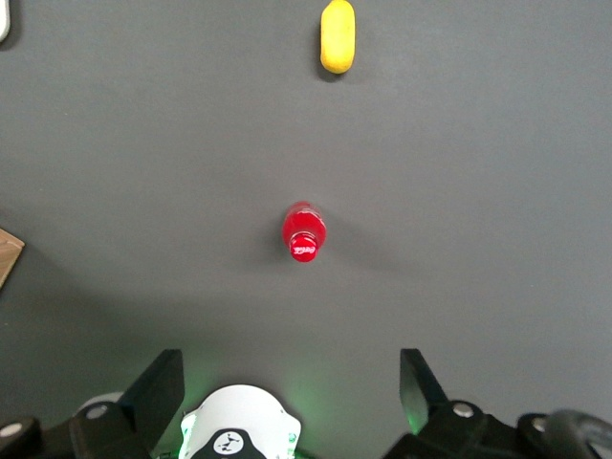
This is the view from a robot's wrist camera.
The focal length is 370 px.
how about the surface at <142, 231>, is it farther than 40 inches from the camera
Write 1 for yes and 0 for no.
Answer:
0
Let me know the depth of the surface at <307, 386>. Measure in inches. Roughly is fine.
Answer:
Maybe 23 inches.
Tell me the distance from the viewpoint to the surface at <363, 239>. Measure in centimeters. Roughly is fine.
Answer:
Depth: 55 centimeters.
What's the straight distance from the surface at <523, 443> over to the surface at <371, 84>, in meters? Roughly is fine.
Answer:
Looks like 0.50 meters.
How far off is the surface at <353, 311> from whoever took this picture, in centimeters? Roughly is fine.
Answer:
Roughly 57 centimeters.
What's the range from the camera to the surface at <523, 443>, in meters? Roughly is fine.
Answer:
Looks like 0.09 meters.
